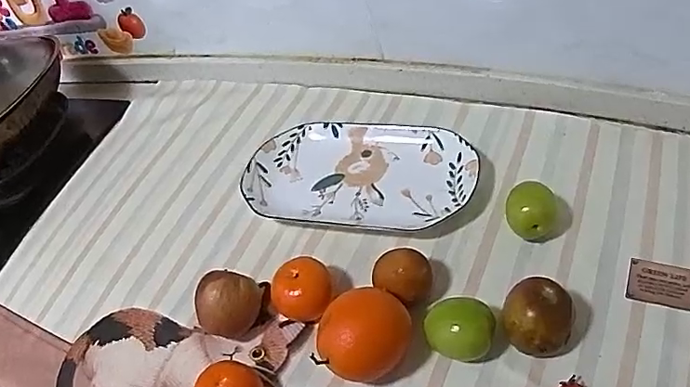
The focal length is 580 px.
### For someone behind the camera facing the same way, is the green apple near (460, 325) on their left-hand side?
no

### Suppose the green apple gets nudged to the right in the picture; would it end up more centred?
no

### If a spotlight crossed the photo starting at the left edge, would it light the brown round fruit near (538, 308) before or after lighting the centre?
after

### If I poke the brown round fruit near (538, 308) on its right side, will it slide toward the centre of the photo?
yes

